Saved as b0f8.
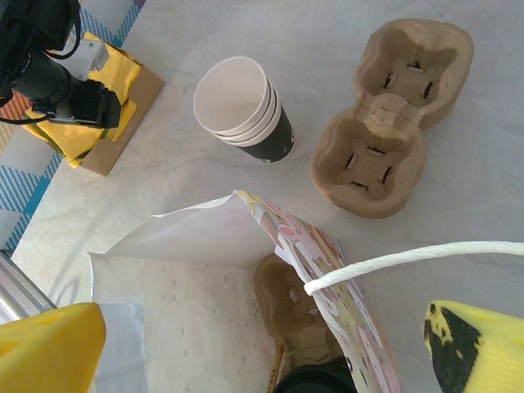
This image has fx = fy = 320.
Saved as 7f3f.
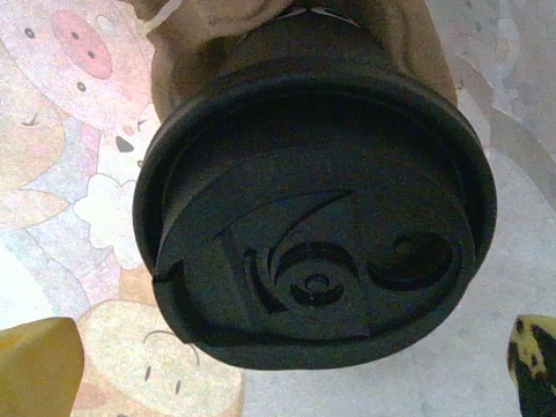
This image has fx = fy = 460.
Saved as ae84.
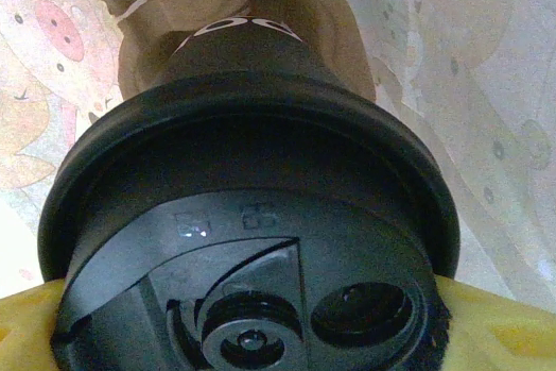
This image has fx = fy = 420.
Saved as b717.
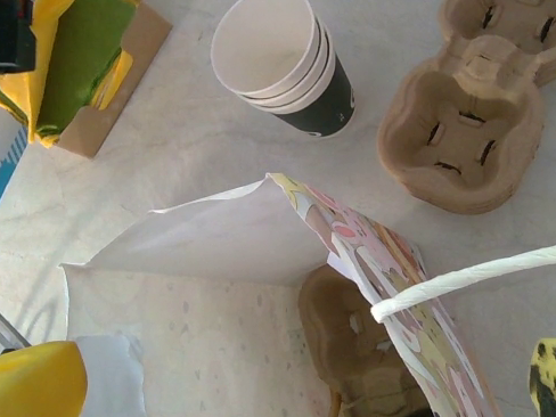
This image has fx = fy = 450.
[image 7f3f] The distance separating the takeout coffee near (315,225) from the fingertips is 25 mm.
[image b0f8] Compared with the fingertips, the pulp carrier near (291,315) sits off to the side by 36 mm right.
